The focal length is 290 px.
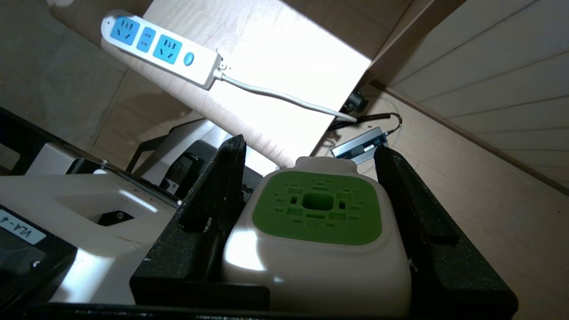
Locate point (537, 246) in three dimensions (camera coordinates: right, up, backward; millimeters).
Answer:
(984, -339, -1104)

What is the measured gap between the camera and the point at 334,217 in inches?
3.47

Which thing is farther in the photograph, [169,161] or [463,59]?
[169,161]

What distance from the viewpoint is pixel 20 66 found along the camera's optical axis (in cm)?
115.9

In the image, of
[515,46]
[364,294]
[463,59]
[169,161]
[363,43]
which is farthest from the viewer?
[169,161]

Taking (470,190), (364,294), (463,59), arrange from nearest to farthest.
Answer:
(364,294) → (463,59) → (470,190)

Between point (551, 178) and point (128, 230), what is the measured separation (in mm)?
1331

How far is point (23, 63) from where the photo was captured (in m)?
1.158

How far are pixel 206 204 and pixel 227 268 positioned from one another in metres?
0.022

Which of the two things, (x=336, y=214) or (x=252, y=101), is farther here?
(x=252, y=101)

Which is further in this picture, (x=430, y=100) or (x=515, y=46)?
(x=430, y=100)

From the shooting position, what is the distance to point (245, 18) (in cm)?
42.3

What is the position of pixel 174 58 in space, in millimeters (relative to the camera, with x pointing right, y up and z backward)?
(-156, 143, -404)

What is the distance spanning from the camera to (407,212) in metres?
0.094

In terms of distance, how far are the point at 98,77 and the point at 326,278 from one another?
1.357 metres

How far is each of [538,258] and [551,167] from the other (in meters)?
0.411

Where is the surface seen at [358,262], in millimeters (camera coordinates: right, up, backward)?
(19, -27, -74)

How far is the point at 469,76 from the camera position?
71.9 cm

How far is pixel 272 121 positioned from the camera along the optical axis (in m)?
0.432

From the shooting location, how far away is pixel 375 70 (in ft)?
1.341

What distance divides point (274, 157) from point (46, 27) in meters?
1.297

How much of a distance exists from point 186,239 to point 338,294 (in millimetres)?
42

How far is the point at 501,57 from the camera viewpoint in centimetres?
58.8
